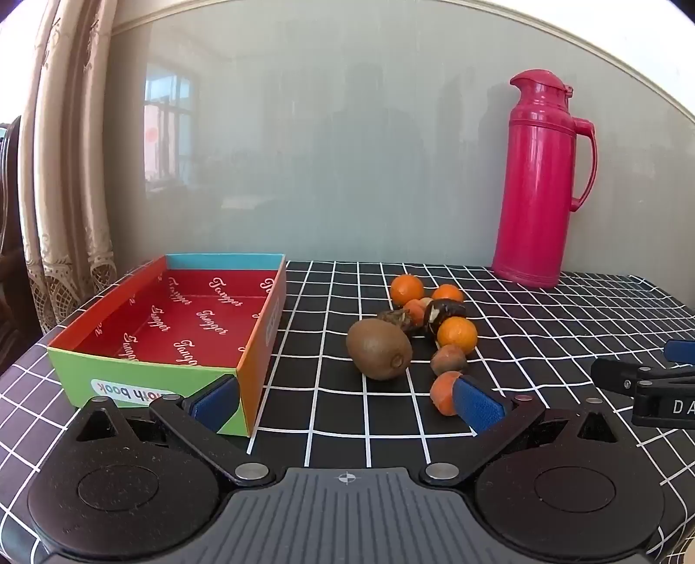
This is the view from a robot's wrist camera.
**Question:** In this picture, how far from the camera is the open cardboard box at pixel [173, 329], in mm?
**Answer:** Looks like 318 mm.

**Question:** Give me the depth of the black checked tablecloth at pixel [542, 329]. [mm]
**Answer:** Its depth is about 356 mm.

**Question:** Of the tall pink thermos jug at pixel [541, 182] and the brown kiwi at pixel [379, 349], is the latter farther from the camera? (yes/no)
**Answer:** no

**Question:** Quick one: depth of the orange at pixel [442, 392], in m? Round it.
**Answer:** Approximately 0.22 m.

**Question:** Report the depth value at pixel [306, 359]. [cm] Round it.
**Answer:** That's 29 cm.

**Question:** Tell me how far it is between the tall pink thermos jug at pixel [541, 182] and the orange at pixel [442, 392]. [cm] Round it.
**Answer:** About 42 cm, straight-line.

